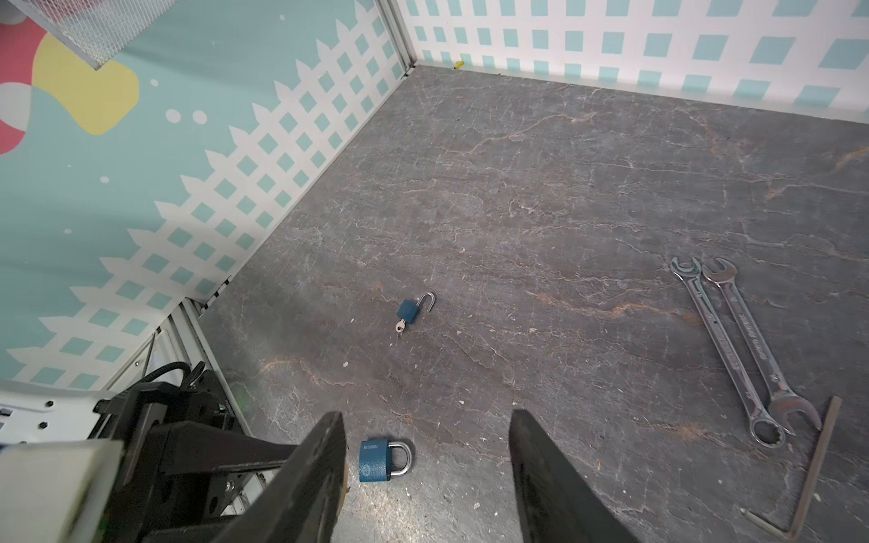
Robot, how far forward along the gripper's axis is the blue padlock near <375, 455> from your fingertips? 150 millimeters.
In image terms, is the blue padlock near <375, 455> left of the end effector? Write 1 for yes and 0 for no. 1
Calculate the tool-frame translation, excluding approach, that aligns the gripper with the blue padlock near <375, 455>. Left by 55 millimeters, then down by 247 millimeters.
